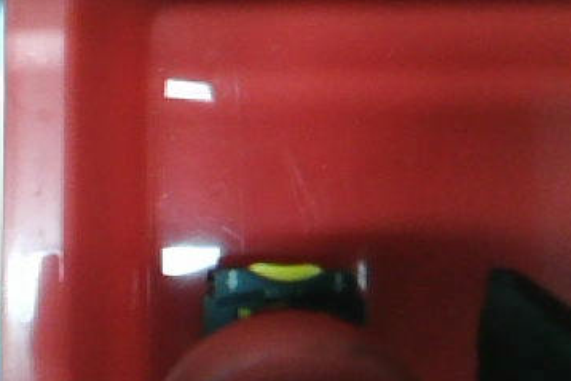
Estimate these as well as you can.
Depth-wise, along the approach, the red tray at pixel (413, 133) lies in front of the fingers by 6.1 cm.
The horizontal and vertical correction to target the red tray is 3.6 cm to the right and 0.9 cm up.
